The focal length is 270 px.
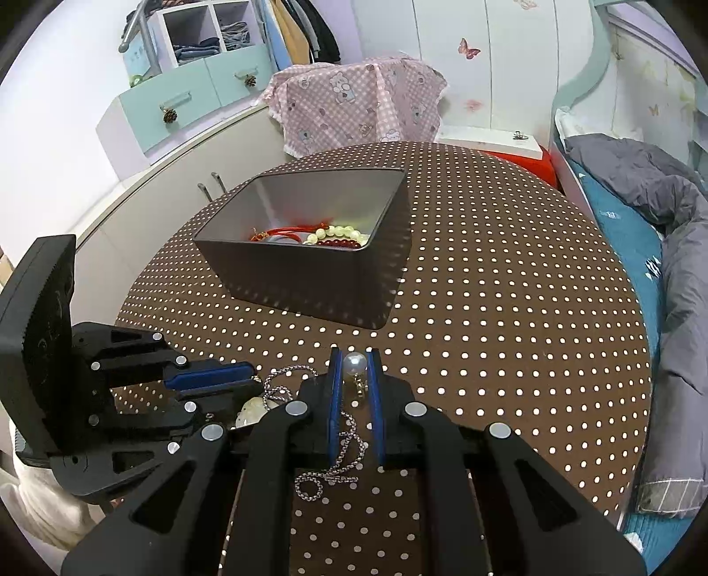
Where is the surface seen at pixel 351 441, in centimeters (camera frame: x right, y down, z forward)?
(-0.1, 8.0, 13.0)

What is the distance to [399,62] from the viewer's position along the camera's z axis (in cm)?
81.3

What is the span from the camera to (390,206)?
6.00 inches

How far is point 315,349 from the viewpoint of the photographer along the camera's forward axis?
6.86 inches

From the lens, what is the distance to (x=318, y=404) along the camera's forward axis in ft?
0.27

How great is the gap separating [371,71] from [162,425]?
1.01 meters

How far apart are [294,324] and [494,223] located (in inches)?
7.58

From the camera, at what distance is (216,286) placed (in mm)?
238

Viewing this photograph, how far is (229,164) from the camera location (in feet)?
2.64

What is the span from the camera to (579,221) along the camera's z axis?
202 millimetres

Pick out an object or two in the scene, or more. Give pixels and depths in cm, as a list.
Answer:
- box [305,270]: 15.1 cm
- pearl earring [355,363]: 12.1 cm

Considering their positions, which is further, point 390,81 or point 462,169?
point 390,81

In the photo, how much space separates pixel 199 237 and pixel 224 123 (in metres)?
0.83

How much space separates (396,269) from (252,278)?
0.329ft

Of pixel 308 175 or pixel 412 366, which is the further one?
pixel 308 175

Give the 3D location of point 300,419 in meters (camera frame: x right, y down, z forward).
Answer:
(-0.015, 0.038, 0.073)

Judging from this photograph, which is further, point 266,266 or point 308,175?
point 308,175

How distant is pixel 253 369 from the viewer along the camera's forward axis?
0.16 m
